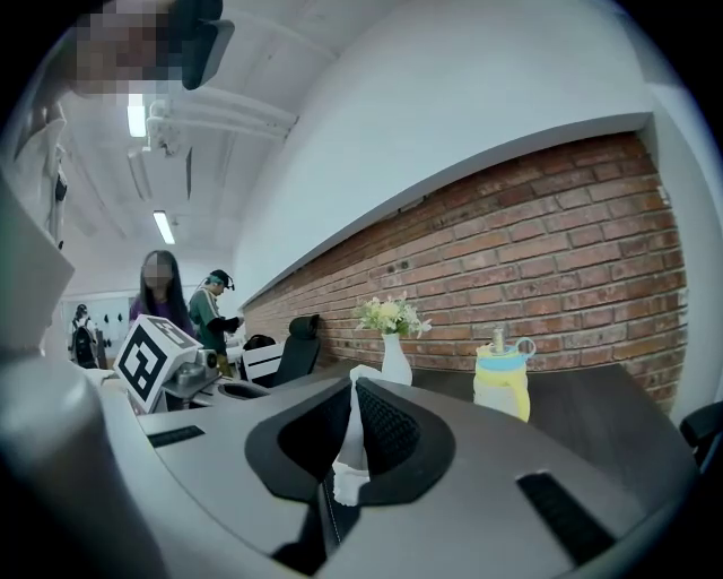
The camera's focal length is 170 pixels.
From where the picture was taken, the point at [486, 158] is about 36 cm away.
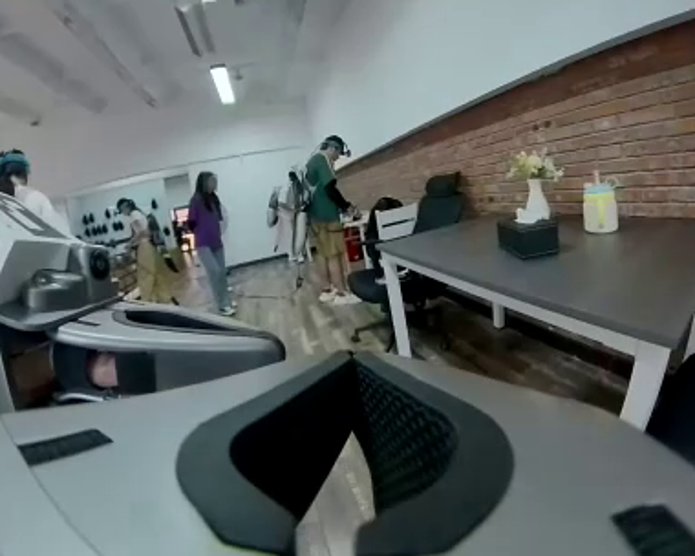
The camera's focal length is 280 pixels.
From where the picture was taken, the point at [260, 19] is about 221 cm away.
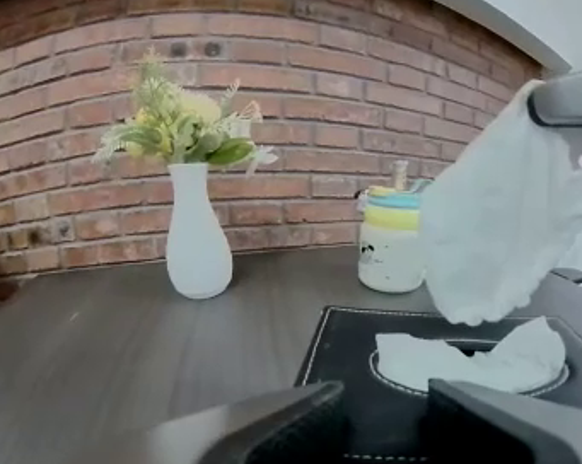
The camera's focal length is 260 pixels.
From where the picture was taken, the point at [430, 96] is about 59 cm away.
